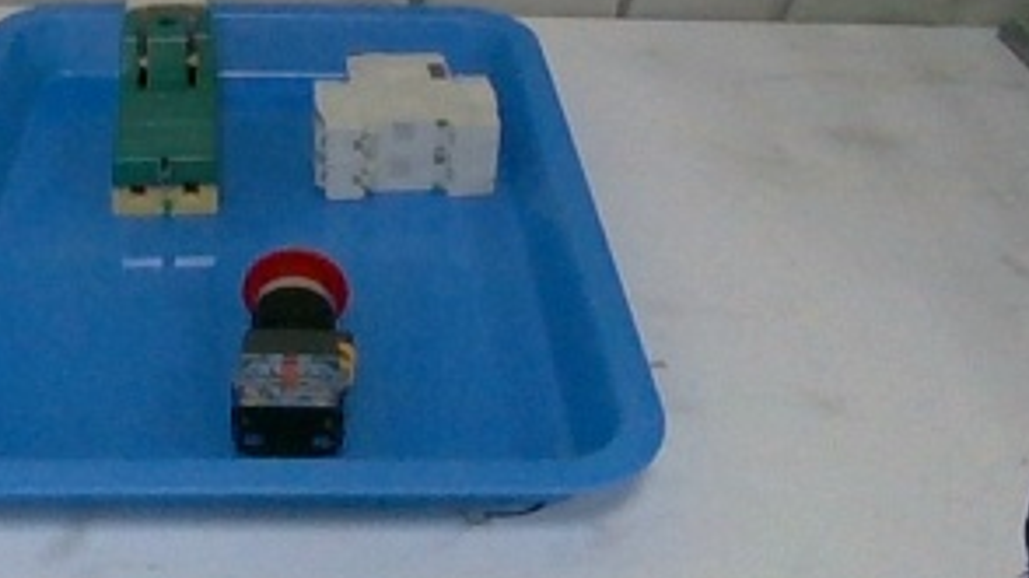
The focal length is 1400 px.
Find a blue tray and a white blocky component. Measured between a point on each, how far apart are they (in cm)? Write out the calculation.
Blue tray: pixel (47, 345), depth: about 51.1 cm
White blocky component: pixel (404, 124), depth: about 59.1 cm
Difference in the image plane: about 15.8 cm
Depth difference = 59.1 - 51.1 = 8.0 cm
Distance = sqrt(difference in the image plane^2 + depth difference^2) = sqrt(15.8^2 + 8.0^2) = 17.7 cm
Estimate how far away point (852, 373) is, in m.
0.51
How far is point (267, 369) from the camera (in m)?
0.44
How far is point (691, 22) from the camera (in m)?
0.75
